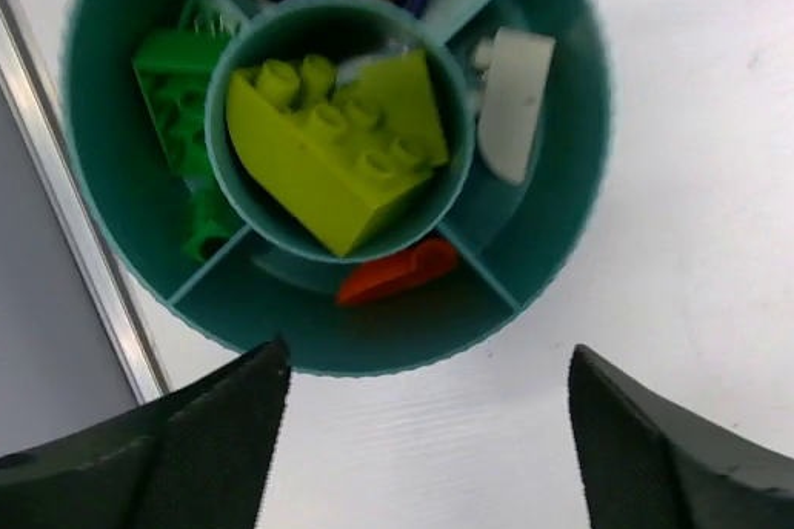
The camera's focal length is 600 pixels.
Input: With the gripper held still, toward which side of the image should the metal rail @ <51, 171> be moved to come in line with it?
Output: Right
Input: Judging by the photo, are the gripper fingertips left of the lime green brick @ <336, 140> or right of it?
Output: Right
Input: With respect to the camera, is the lime green brick @ <336, 140> moved farther or closer when it's brought to the metal rail @ <51, 171>?
Output: Farther
